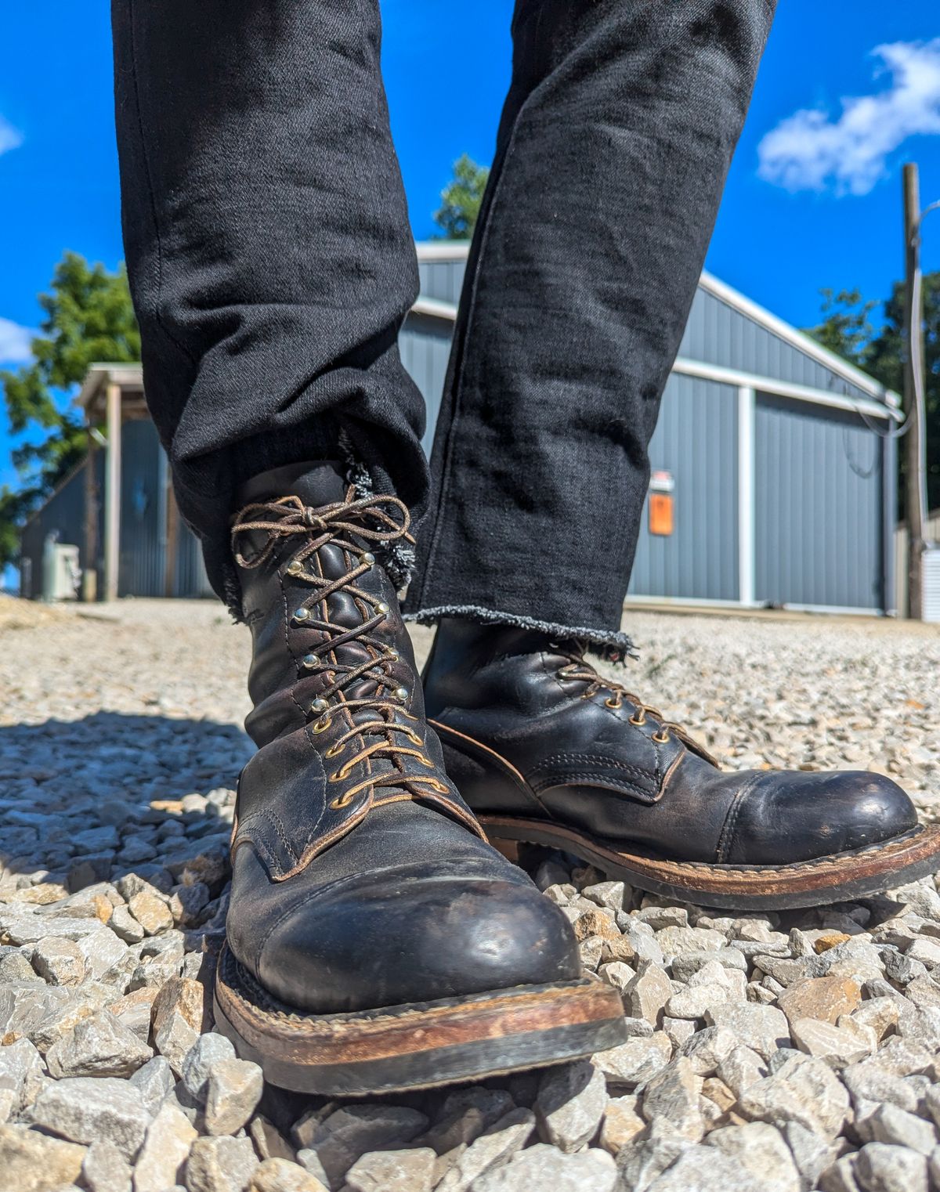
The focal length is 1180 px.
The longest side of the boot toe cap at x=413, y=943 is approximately 10.6 centimetres.
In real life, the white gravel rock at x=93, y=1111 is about 3.8 centimetres long.
